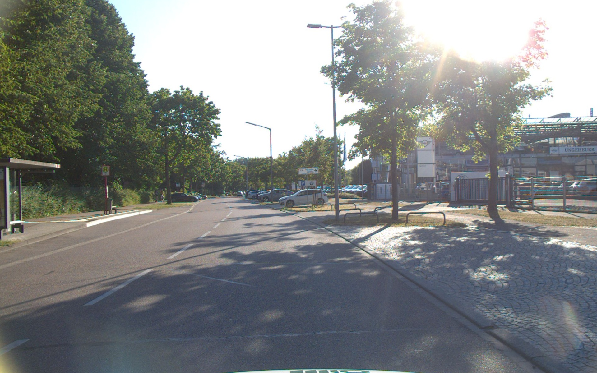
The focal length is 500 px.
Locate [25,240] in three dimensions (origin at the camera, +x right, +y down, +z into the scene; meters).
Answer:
(-8.83, 1.72, 15.97)

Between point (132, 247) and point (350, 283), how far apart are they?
828 cm

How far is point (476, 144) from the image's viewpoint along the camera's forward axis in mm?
24571

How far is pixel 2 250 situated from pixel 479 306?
1249 cm

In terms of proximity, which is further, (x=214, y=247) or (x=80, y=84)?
(x=80, y=84)

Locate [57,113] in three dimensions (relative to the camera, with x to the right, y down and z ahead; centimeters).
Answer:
(-1279, -344, 2607)

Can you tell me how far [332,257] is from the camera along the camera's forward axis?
11217 millimetres

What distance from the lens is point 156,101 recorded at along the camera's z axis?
50239 mm

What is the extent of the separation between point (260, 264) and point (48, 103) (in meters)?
20.6

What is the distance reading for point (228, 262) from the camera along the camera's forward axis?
1058cm

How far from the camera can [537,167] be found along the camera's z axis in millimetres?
61477

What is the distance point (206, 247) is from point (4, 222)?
23.5 ft

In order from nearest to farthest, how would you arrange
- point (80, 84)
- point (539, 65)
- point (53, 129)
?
1. point (539, 65)
2. point (53, 129)
3. point (80, 84)

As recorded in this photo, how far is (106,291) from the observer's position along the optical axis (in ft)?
25.4

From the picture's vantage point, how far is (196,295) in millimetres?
7162

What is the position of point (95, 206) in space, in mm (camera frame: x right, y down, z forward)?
(-16944, 1754, 40880)

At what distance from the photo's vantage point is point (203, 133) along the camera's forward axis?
61.6 meters

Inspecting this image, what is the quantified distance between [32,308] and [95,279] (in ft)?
7.41

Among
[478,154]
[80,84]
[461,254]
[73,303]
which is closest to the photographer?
[73,303]

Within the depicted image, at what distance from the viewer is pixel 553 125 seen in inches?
2453

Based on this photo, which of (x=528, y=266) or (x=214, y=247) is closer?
(x=528, y=266)

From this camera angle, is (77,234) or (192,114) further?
(192,114)

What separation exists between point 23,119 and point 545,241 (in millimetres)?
17133
